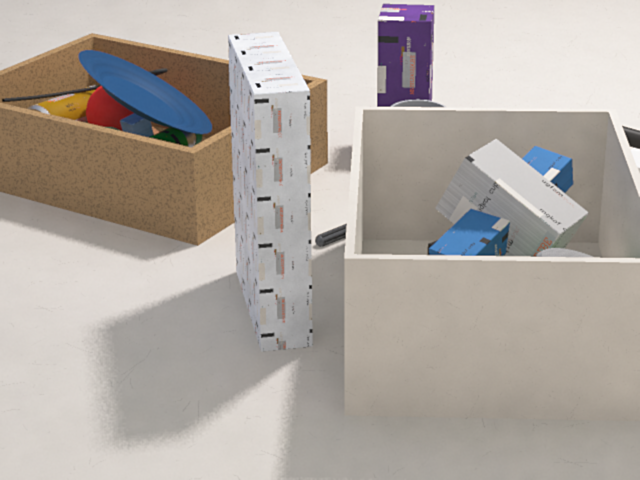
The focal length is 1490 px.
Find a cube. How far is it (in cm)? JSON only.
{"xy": [137, 125], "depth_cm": 188.7}
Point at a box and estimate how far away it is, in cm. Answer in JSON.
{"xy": [513, 200], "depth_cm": 151.0}
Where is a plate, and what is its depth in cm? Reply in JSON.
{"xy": [144, 93], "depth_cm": 195.6}
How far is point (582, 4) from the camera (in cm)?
268.5
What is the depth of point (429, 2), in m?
2.704
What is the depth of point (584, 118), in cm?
171.5
